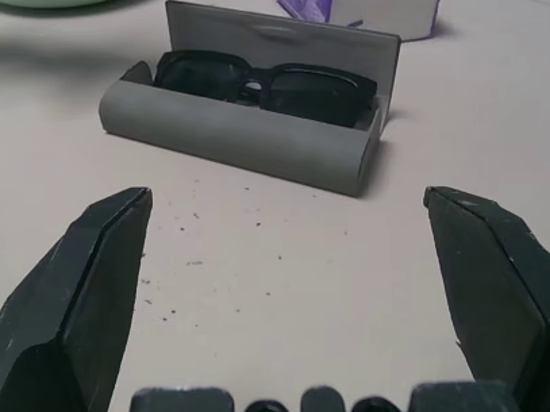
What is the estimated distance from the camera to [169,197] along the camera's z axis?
261 millimetres

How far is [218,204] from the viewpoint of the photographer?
0.259 m

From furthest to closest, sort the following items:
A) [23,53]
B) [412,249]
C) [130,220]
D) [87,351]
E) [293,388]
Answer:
[23,53]
[412,249]
[293,388]
[130,220]
[87,351]

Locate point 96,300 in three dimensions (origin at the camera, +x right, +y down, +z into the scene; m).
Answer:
(-0.030, 0.016, 0.090)

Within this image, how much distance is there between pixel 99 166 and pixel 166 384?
0.135 meters

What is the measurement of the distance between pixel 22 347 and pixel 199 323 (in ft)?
0.439

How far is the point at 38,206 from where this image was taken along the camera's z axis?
24.9cm

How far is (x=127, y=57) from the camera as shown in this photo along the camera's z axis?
0.381 metres

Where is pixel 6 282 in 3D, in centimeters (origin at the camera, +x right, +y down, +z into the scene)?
(-11.0, 3.1, 21.3)

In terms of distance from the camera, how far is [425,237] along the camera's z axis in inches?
9.88

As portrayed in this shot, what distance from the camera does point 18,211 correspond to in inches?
9.68

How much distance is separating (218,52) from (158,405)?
0.303 metres

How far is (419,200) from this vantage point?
0.271m

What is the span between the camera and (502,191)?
27.9 centimetres

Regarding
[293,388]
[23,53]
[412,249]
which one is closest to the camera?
[293,388]

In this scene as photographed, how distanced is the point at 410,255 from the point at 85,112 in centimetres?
20.7

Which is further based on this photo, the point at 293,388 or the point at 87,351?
the point at 293,388

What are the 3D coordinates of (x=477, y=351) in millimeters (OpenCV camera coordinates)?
(36, 26, 102)

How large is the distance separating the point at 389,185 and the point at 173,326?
0.440ft

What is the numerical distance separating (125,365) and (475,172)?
202mm

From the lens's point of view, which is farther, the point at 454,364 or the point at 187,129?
the point at 187,129

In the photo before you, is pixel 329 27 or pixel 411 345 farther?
pixel 329 27

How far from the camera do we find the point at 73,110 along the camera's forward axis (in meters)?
0.320
